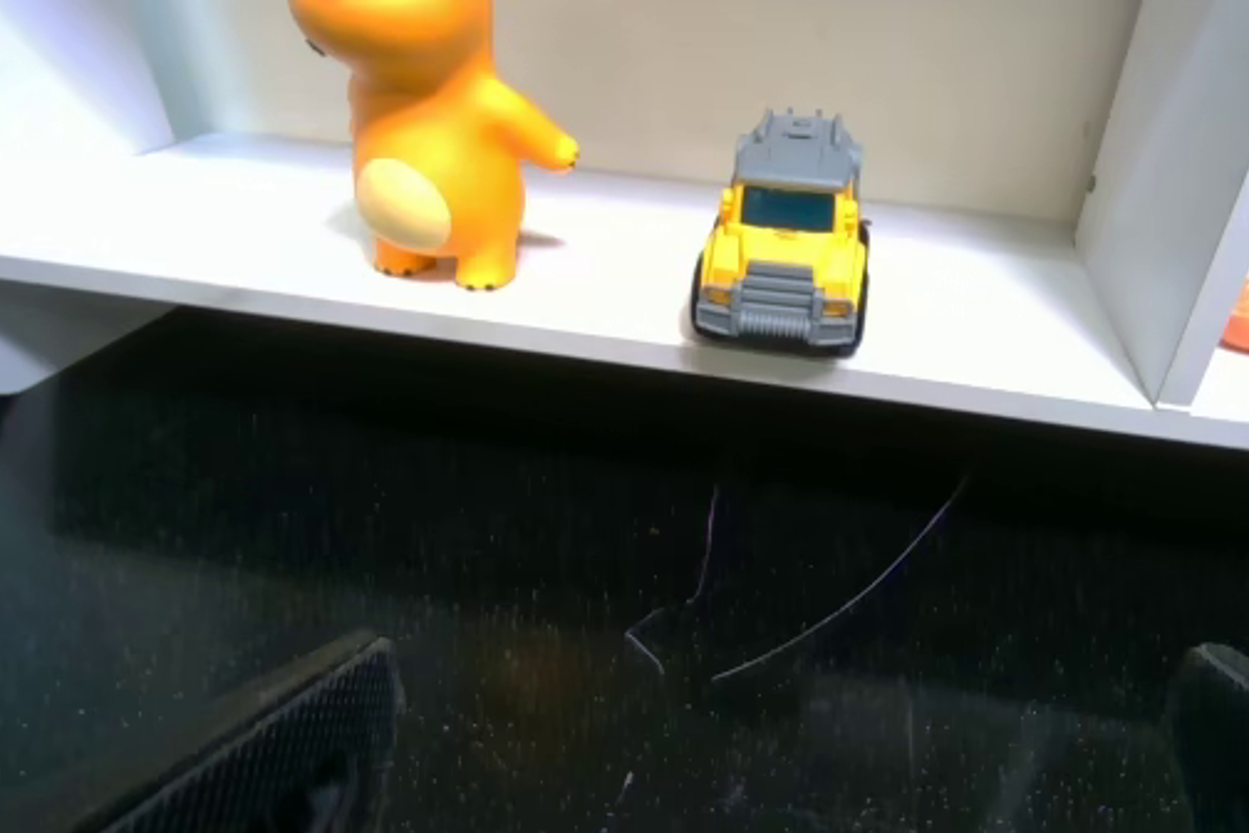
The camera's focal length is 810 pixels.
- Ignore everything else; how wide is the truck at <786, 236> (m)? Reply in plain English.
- The real-world width of the truck at <786, 236> is close to 0.05 meters.
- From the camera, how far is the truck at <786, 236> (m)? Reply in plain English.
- The truck at <786, 236> has a depth from the camera of 0.28 meters.
